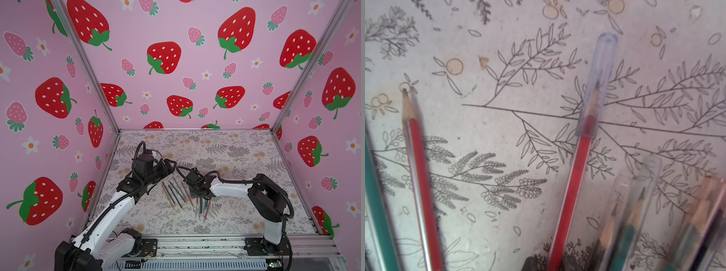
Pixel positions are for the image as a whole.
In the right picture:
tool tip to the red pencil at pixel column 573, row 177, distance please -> 4.5 cm
